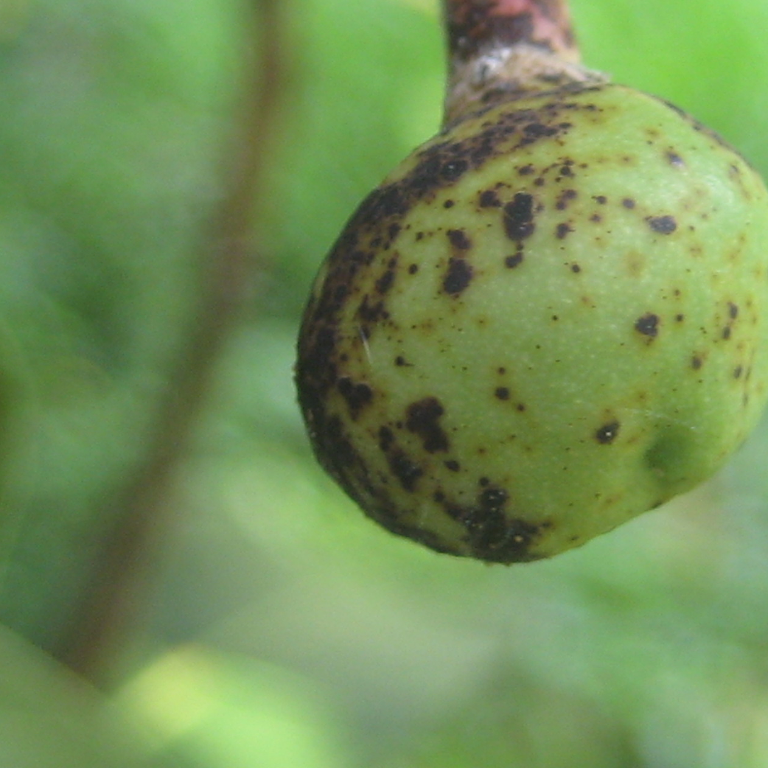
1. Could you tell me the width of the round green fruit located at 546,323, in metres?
0.022 m
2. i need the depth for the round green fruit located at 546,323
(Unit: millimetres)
103 mm
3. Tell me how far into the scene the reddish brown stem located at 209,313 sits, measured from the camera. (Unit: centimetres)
18.3 cm
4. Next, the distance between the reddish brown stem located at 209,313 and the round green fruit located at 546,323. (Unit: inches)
3.3 in
